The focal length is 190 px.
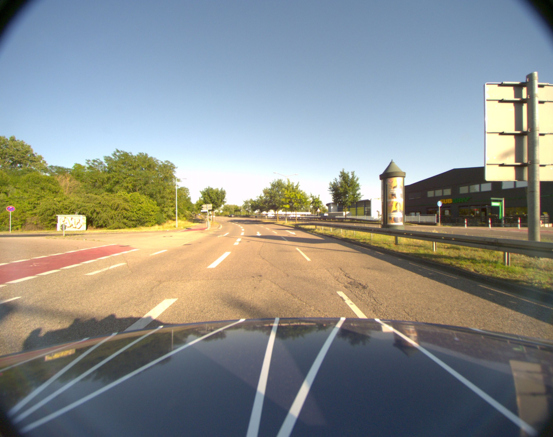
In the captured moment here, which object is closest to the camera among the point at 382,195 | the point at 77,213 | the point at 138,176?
the point at 382,195

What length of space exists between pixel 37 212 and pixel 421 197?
2245 inches

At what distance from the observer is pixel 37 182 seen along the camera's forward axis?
93.3ft

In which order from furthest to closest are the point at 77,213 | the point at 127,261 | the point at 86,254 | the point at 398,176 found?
the point at 77,213, the point at 398,176, the point at 86,254, the point at 127,261

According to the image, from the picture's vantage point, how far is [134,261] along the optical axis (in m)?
8.05

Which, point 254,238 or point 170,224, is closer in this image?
point 254,238

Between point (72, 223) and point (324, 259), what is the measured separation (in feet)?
110

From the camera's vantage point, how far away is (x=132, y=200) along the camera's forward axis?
29623 millimetres

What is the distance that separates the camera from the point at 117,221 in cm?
2831

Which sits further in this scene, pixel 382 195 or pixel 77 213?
pixel 77 213

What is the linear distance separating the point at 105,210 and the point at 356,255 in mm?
33289

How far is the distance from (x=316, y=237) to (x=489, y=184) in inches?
387

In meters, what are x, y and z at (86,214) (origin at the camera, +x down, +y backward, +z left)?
(-0.85, -25.53, 25.05)

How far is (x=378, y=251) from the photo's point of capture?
8164 mm

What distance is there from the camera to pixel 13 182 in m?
30.4

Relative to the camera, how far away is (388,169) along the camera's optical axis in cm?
1439

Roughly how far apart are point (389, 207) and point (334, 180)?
2593 cm

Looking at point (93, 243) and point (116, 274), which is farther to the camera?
point (93, 243)

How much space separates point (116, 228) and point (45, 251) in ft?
68.1

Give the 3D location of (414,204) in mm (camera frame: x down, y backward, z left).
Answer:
(-3015, -35469, -24958)

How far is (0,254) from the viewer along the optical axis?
9460 mm

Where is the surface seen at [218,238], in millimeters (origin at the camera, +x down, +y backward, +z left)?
(1505, -16039, 4881)

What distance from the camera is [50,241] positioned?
14608 mm
